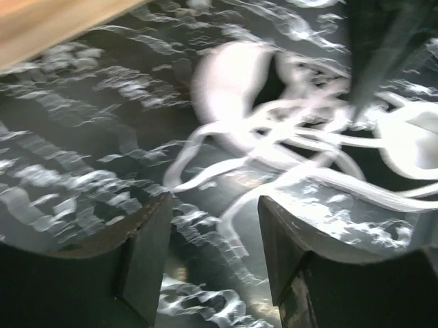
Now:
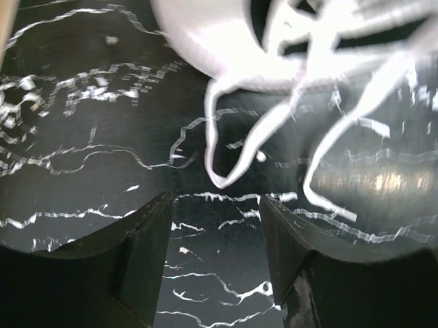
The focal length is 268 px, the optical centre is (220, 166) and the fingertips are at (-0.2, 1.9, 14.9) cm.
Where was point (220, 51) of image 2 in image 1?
[219, 110]
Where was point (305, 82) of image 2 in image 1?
[253, 154]
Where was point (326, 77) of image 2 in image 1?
[265, 158]
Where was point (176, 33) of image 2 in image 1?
[197, 87]
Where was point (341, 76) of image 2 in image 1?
[273, 162]
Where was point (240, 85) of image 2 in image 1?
[219, 135]
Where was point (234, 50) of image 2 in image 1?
[227, 114]
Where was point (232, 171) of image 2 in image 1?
[187, 182]
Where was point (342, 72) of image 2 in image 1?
[274, 160]
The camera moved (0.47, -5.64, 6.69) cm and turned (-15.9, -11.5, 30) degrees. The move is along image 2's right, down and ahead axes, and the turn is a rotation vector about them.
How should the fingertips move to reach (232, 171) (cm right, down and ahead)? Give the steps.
Same point in image 1: (187, 182)
Lens distortion: small
With the camera's turn undone = (187, 182) rotated by (15.9, 11.5, -30) degrees = (232, 111)
Disparity in y = 111 − 171 = -60 px
Pixels from centre = 111 − 166 = -55 px
Depth = (focal length × move down − pixels from centre × move ahead) / disparity = (268 × (-5.64) − (-55) × 6.69) / (-60) = (-1511.52 − (-367.95)) / (-60) = -1143.57 / (-60) = 19.1 cm
Right of the camera = (x − centre x) × depth / focal length = (232 − 220) × 19.1 / 268 = 0.9 cm
Down from the camera = (y − centre y) × depth / focal length = (171 − 166) × 19.1 / 268 = 0.4 cm
From the fingertips = (right, down, depth) − fingertips = (0.9, 0.4, 19.1) − (-0.2, 1.9, 14.9) = (1.1, -1.5, 4.2) cm
Between the fingers? no
